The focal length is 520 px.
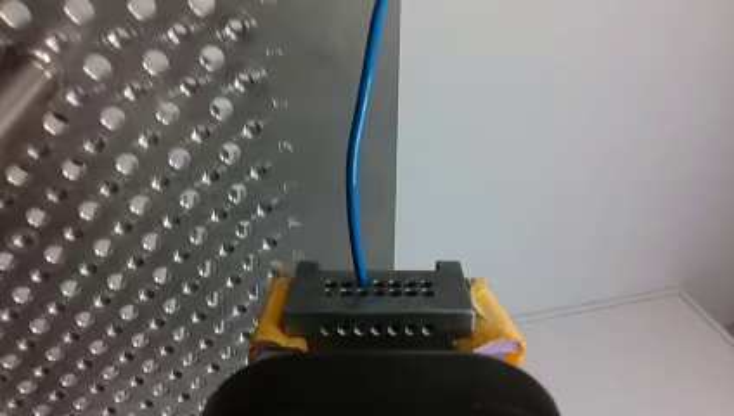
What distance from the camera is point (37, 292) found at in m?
0.236

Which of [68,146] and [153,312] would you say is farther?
[153,312]

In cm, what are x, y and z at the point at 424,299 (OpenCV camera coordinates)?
(1.2, 1.7, 11.7)

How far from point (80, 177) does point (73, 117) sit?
1.03 inches

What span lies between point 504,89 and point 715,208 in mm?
725

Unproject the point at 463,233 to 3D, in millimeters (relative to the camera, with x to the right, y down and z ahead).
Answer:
(210, 23, 1168)

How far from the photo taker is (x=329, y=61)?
0.205 metres

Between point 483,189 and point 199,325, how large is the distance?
35.93 inches

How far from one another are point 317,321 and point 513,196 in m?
1.081

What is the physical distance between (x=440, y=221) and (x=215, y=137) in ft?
3.107

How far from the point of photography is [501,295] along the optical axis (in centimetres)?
131.7

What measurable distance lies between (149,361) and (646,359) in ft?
4.205

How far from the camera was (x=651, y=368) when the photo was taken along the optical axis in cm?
123.6

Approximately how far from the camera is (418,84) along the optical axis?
3.056 ft

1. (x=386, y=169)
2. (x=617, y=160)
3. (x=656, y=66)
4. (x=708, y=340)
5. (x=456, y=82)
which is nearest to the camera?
(x=386, y=169)

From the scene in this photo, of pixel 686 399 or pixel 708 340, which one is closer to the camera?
pixel 686 399

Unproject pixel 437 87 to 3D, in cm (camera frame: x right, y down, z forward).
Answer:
(12.3, -24.5, 94.5)

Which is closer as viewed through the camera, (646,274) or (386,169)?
(386,169)

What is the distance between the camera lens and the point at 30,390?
0.880ft

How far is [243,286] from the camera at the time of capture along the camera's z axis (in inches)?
10.23

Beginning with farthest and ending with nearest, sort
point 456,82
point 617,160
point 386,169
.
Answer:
point 617,160 > point 456,82 > point 386,169

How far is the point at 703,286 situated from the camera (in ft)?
4.842

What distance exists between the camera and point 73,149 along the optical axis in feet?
0.665
